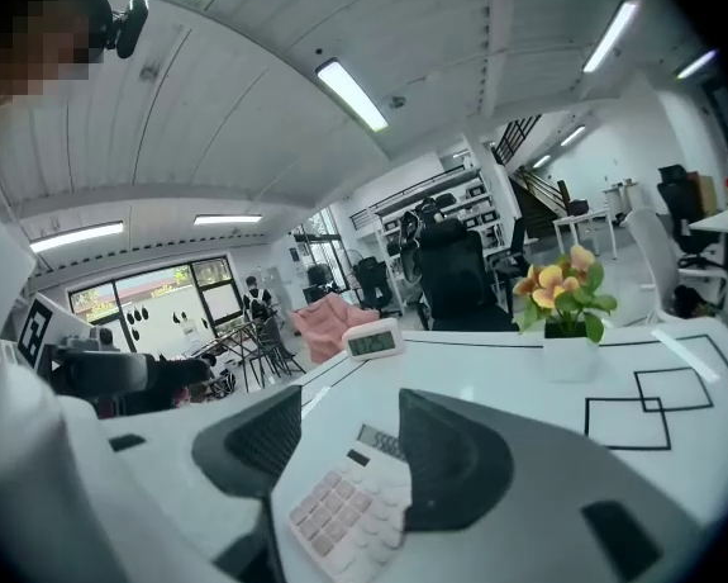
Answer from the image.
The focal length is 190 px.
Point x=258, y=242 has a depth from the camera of 4.38 m.
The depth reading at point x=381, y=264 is 2.97 m.
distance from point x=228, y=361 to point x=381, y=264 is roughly 3.34 m
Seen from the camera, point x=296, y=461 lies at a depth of 0.20 m.
